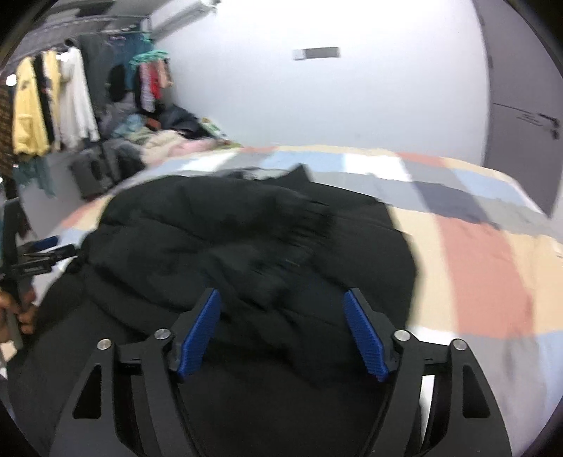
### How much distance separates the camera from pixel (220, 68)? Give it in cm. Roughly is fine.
Around 140 centimetres.

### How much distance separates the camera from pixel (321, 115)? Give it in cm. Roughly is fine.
Around 147 centimetres.

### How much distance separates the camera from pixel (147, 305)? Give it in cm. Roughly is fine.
Around 15 centimetres.

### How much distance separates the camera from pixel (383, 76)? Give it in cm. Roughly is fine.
Around 112 centimetres.

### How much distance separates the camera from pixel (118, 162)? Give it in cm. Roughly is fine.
Around 143 centimetres.

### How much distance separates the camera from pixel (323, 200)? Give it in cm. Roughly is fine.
Around 31 centimetres.

